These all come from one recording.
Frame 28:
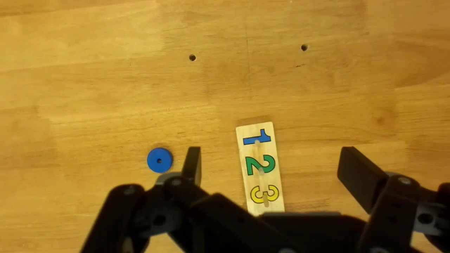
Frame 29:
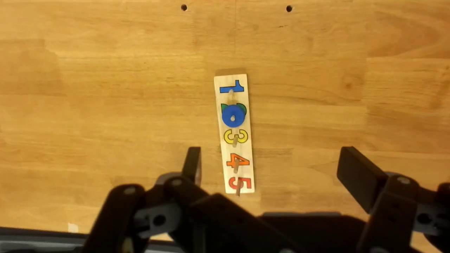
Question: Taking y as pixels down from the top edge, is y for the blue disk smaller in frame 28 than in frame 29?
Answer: No.

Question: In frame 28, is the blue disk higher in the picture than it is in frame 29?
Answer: No.

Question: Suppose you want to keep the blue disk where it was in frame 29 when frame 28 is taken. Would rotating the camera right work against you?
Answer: Yes.

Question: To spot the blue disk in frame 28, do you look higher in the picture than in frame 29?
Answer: No.

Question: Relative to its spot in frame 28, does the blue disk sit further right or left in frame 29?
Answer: Right.

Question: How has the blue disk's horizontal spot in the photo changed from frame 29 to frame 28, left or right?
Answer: Left.

